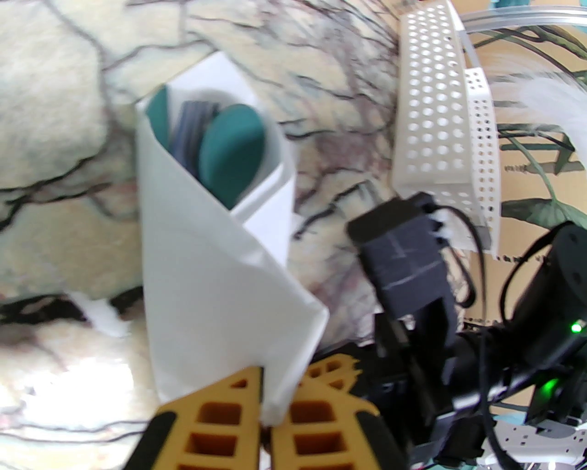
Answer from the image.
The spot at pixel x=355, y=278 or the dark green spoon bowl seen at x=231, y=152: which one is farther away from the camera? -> the spot at pixel x=355, y=278
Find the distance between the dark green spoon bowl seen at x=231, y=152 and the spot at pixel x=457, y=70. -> 244 mm
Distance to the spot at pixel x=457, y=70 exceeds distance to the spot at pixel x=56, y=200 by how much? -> 119 mm
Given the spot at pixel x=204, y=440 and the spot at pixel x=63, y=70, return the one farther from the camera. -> the spot at pixel x=63, y=70
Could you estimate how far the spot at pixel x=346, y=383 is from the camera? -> 138 mm
